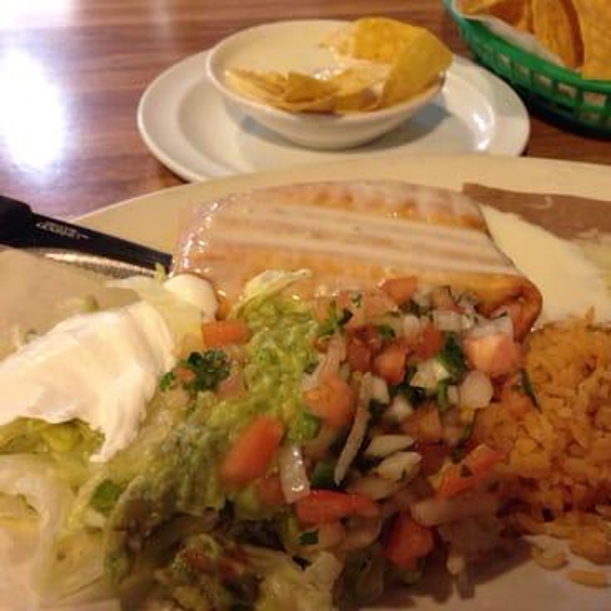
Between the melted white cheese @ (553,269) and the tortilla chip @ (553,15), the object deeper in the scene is the tortilla chip.
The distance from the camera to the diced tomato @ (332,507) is 39 cm.
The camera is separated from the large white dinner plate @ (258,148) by 59 cm.
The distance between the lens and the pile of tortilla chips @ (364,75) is 59 cm.
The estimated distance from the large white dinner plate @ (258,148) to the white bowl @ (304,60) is 7 cm.
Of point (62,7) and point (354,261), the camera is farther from point (62,7).
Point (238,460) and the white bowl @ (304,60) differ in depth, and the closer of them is point (238,460).
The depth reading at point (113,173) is 57 cm.
